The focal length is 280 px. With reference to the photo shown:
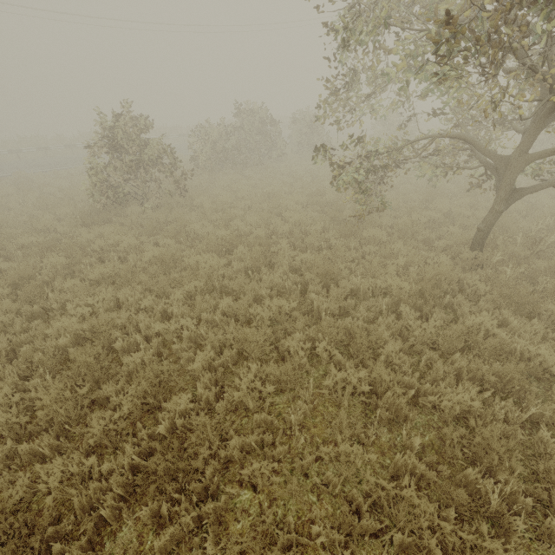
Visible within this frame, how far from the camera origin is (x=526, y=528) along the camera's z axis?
2.81m

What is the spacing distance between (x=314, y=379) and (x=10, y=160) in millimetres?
32989

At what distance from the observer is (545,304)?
5.04 meters

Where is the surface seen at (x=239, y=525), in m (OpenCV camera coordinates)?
(-0.40, 2.64, 2.95)

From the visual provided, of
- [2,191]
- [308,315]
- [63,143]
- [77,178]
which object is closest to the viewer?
[308,315]

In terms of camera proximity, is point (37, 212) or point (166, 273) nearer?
point (166, 273)

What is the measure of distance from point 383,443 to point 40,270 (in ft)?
29.1

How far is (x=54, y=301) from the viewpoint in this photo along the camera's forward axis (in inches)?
240

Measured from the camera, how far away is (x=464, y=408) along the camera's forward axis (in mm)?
3502

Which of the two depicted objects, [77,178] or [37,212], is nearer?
[37,212]

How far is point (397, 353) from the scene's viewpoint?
4.51 m

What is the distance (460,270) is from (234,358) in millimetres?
5470

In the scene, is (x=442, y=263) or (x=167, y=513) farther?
(x=442, y=263)

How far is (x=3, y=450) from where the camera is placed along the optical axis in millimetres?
3527

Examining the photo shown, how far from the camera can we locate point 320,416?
3.92 meters

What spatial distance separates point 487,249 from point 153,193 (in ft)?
35.4

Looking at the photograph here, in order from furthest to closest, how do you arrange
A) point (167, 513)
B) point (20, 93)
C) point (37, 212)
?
point (20, 93) → point (37, 212) → point (167, 513)

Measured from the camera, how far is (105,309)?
226 inches

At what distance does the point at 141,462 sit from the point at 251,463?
1298 mm

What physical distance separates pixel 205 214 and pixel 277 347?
23.3 feet

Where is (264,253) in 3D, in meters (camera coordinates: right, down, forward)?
(-0.38, -0.67, 7.76)

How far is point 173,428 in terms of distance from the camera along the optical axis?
150 inches
